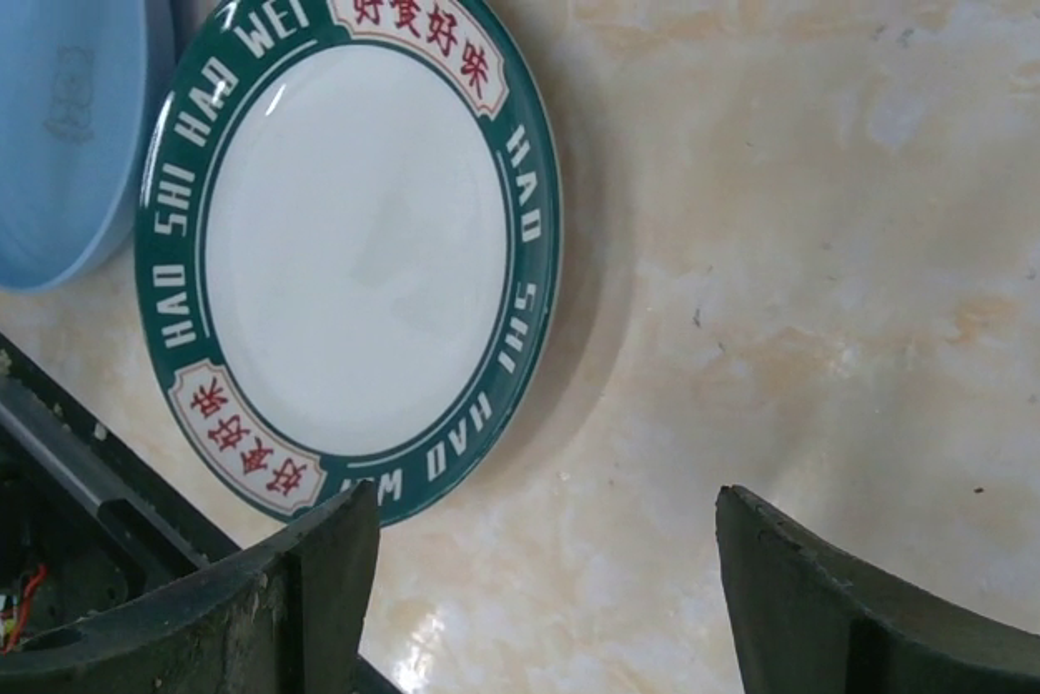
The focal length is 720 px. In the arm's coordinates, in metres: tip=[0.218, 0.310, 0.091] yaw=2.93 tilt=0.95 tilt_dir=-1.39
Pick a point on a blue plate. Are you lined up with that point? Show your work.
Blue plate: pixel (39, 74)
Where the gripper would land if it went straight down: (670, 468)
Error right in the picture ≈ -0.326 m
Error up in the picture ≈ 0.180 m
Picture right, in the arm's axes = (cos(yaw), sin(yaw)) = (cos(2.93), sin(2.93)) = (-0.978, 0.210)
Picture up, in the arm's axes = (-sin(yaw), cos(yaw)) = (-0.210, -0.978)
Move = error right · picture right + error up · picture up = -0.326 · (-0.978, 0.210) + 0.180 · (-0.210, -0.978) = (0.281, -0.244) m
New position = tip + move = (0.218, 0.310) + (0.281, -0.244) = (0.499, 0.066) m
Distance to move = √(0.281² + (-0.244)²) = 0.372 m
Lined up (within 0.02 m)? 0.372 ≥ 0.02, so no
